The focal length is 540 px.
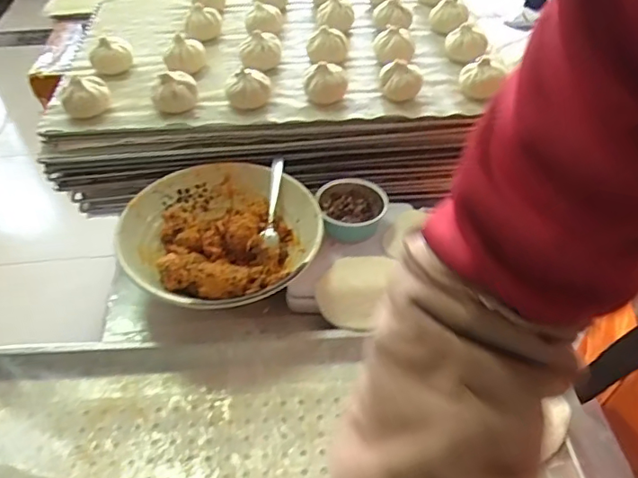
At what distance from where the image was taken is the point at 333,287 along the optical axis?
578 millimetres

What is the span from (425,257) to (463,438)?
9.7 cm

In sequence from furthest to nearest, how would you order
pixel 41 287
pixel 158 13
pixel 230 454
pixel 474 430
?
pixel 41 287
pixel 158 13
pixel 230 454
pixel 474 430

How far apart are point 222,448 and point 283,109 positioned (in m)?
0.392

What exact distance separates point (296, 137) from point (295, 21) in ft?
0.872

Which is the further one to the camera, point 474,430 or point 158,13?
point 158,13

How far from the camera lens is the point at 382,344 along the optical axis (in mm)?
289

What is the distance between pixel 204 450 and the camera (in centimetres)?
48.8

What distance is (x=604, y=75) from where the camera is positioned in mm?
196

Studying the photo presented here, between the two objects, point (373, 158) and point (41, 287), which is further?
point (41, 287)

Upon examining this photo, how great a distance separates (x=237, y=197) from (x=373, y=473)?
1.515 feet

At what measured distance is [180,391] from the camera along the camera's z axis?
1.712ft

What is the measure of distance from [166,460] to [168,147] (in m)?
0.350

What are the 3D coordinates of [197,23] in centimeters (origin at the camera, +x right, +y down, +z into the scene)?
(-17.3, -30.5, 75.6)

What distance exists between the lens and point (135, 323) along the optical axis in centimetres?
58.5

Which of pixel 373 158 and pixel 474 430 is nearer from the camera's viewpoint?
pixel 474 430

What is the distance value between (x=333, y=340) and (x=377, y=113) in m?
0.274

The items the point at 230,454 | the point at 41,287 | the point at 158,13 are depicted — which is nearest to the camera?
the point at 230,454

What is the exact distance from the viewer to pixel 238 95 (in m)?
0.630

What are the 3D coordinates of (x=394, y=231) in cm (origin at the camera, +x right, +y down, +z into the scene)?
(8.9, -0.9, 64.1)

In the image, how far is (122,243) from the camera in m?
0.563

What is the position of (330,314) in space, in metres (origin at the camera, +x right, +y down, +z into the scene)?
(0.012, 0.080, 0.572)

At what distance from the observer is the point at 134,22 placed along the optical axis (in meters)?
0.782
